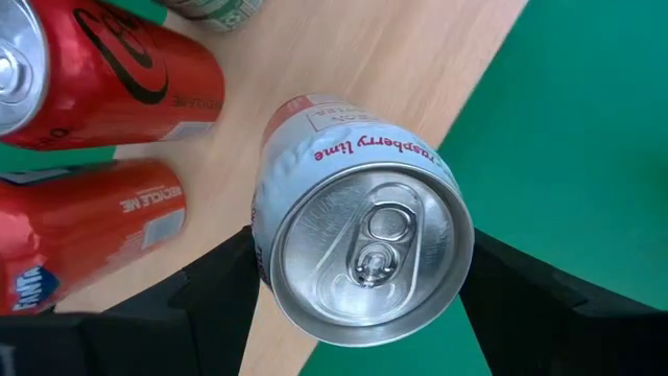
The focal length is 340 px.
Operator: Operator question: is the shelf board at pixel (x=419, y=63) to the gripper's left in this view? Answer yes or no.
Robot: no
Operator: How much does the wrist need to advance for the fingertips to be even with the shelf board at pixel (x=419, y=63), in millimeters? Just the number.
Robot: 121
Operator: Tell me the gap between the fingertips and the white-and-red raspberry lime can at pixel (x=364, y=245). Give it in millimeters. Just the number.
Robot: 21
